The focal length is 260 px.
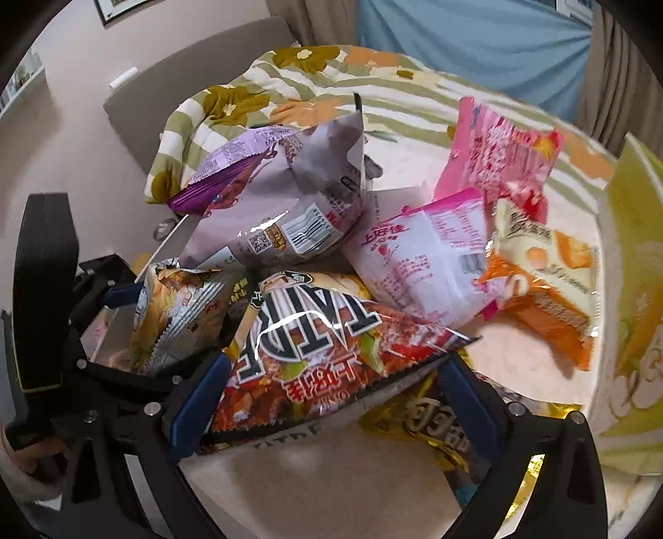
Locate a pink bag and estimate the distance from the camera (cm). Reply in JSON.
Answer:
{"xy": [506, 162], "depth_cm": 14.8}

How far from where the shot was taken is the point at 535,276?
11.2 cm

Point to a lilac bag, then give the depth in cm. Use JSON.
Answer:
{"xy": [282, 207], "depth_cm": 12.6}

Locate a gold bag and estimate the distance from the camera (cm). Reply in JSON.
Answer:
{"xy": [431, 423], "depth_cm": 10.0}

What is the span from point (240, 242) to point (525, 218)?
18.0 cm

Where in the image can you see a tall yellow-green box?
(634, 311)

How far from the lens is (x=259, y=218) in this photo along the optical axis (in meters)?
0.126

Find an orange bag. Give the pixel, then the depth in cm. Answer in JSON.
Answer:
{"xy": [547, 286], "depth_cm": 10.7}

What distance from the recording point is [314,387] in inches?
3.47

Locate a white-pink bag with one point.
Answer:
(419, 257)

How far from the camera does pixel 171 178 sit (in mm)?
588

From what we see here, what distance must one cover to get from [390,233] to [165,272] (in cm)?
13.6

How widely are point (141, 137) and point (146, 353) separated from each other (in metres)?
1.040

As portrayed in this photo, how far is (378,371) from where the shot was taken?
89 millimetres

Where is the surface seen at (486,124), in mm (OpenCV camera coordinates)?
(128, -131, 152)

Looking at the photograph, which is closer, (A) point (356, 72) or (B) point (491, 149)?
(B) point (491, 149)

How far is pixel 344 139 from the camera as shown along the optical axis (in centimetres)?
11.0

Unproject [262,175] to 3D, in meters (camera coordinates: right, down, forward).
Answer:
(-0.038, -0.058, 0.125)

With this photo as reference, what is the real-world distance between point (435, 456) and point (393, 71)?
111.3 centimetres

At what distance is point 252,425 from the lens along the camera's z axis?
81 millimetres

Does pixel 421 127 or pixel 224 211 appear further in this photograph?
pixel 421 127

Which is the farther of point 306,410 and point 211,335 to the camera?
point 211,335

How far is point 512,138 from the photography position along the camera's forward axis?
139 mm
